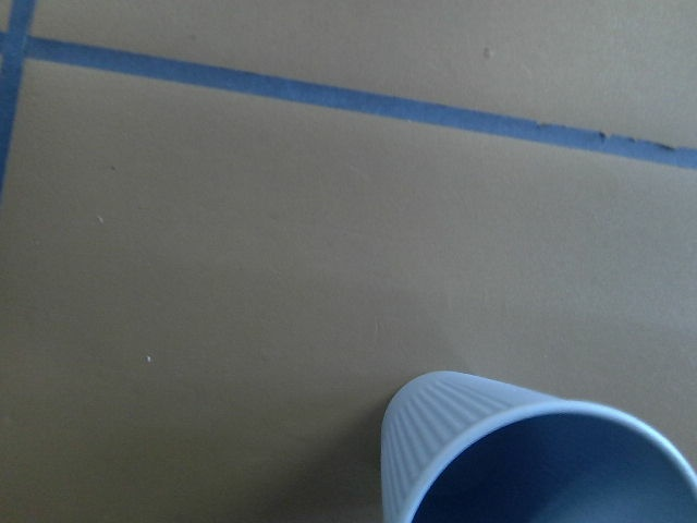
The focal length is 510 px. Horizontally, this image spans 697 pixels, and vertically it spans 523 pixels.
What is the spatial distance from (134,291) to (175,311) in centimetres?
2.0

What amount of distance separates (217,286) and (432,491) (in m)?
0.13

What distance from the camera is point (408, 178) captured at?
23.0 centimetres

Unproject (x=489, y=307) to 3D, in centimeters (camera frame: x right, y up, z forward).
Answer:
(6.4, -2.0, 23.1)

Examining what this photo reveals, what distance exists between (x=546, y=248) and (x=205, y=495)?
0.19m

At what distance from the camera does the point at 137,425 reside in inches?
8.59

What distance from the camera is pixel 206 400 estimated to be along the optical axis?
221mm

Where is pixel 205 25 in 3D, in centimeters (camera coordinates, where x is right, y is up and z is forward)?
(-6.4, 10.6, 22.5)

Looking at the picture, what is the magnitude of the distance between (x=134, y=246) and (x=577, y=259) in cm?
20.0

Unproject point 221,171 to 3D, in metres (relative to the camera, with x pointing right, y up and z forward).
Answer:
(-0.056, 0.041, 0.224)

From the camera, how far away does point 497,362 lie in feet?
0.76

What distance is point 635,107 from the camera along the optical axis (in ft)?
0.78

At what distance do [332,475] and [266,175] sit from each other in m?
0.14

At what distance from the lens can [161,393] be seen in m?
0.22

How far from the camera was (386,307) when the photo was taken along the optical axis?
0.23m

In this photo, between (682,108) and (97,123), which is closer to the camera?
(97,123)

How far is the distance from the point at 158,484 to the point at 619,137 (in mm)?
261

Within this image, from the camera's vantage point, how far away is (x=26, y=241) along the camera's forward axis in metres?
0.22

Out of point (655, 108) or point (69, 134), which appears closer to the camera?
point (69, 134)

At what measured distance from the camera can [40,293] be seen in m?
0.22
